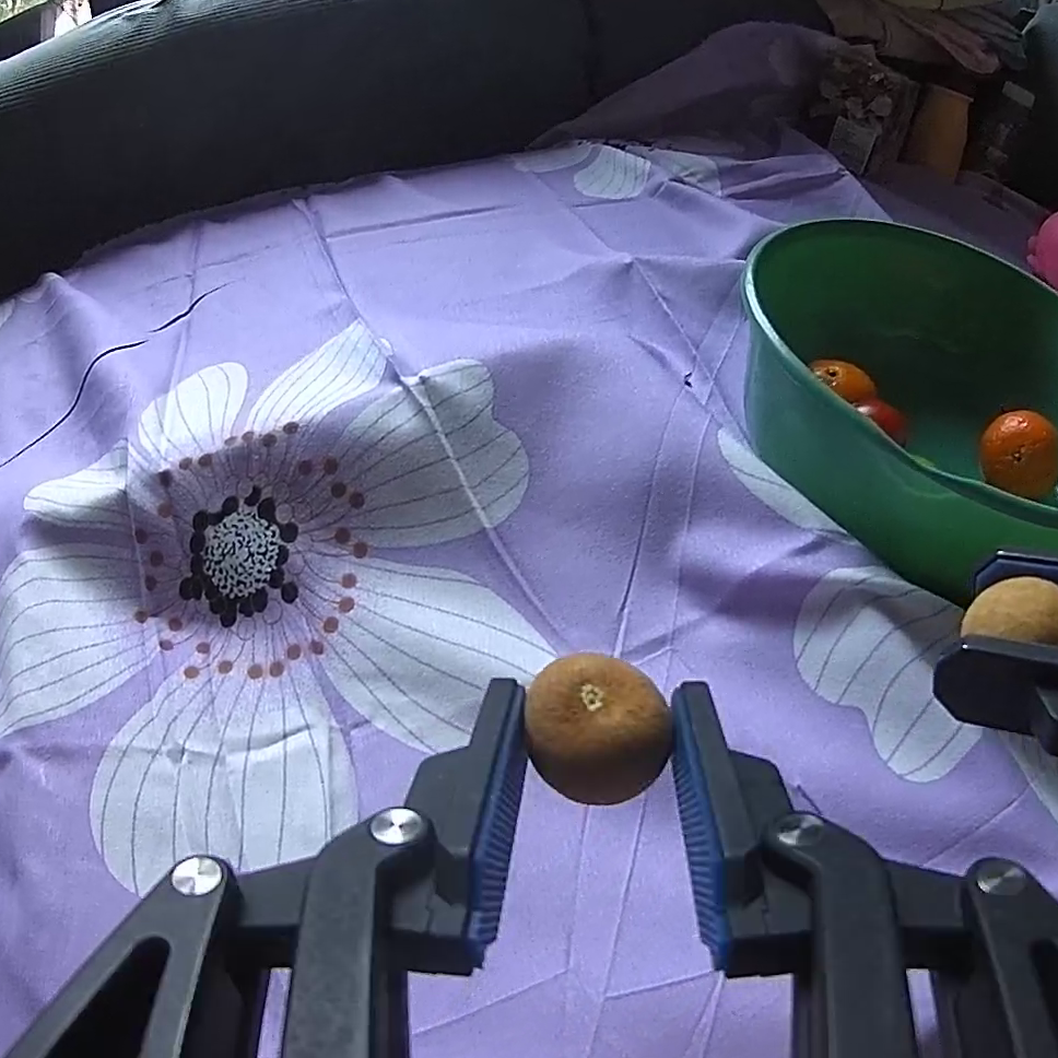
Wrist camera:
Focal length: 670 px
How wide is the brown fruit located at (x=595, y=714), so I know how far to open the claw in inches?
1.0
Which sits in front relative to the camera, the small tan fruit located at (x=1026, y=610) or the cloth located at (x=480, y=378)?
small tan fruit
